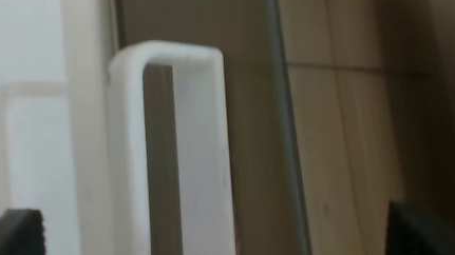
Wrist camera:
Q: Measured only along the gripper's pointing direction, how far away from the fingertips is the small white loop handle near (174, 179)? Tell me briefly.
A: Around 12.9 centimeters to go.
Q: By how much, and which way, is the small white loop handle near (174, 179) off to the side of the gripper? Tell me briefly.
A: Estimate: 0.8 centimeters left.
